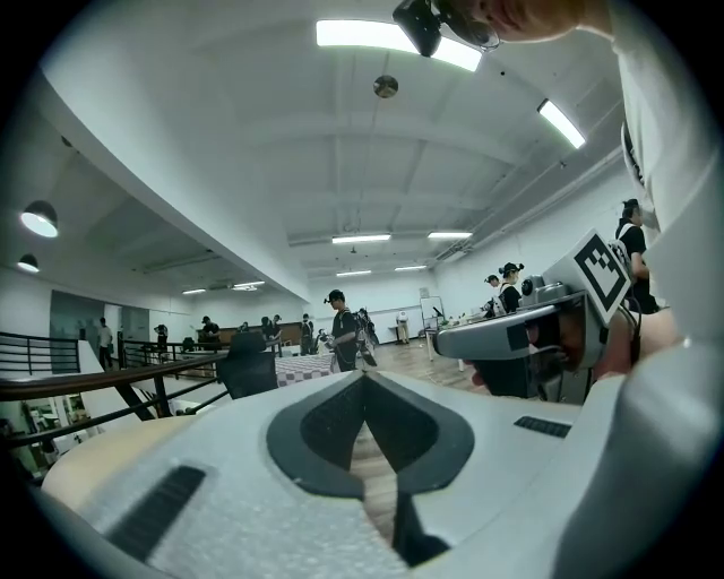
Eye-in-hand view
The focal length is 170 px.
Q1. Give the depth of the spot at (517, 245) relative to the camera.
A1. 3.529 metres

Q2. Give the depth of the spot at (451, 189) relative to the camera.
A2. 3.317 metres

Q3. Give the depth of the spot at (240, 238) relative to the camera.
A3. 1.945 metres

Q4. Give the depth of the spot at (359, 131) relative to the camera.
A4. 1.887 metres

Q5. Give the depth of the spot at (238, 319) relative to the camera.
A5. 5.217 metres

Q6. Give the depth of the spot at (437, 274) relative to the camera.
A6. 6.473 metres

